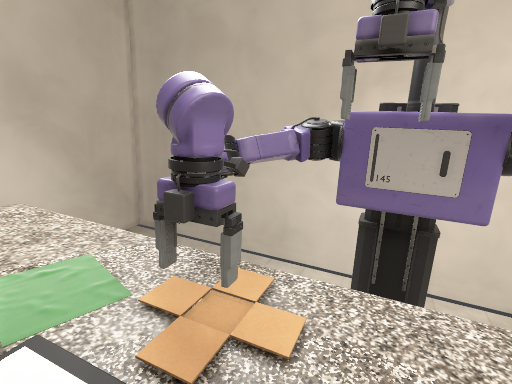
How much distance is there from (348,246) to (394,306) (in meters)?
1.844

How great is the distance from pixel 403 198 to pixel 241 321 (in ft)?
1.656

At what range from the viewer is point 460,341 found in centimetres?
38.9

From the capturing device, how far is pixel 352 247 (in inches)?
86.93

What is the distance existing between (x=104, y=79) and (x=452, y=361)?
296.4 centimetres

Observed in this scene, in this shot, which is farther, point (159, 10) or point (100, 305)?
point (159, 10)

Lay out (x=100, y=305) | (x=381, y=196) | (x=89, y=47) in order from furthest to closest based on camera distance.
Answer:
(x=89, y=47) > (x=381, y=196) > (x=100, y=305)

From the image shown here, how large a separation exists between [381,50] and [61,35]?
263.5cm

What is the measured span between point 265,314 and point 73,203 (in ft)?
8.417

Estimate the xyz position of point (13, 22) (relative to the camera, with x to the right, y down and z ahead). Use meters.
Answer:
(-1.610, -1.126, 1.904)

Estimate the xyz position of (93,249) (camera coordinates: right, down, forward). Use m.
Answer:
(-0.347, 0.123, 0.612)

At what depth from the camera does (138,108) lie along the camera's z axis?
2842 millimetres

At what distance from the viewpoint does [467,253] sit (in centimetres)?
189.3

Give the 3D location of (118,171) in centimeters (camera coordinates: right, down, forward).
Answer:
(-134.7, -20.1, 280.8)

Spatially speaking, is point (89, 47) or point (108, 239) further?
point (89, 47)

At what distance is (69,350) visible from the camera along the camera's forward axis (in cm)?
34.6

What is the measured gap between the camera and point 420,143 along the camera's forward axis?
0.653 metres

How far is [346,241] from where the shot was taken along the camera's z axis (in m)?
2.219

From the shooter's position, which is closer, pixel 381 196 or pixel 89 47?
pixel 381 196

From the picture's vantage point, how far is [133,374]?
31.7cm

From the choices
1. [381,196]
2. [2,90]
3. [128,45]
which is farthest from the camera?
[128,45]

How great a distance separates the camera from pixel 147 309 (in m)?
0.427

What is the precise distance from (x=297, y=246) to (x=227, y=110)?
7.098ft
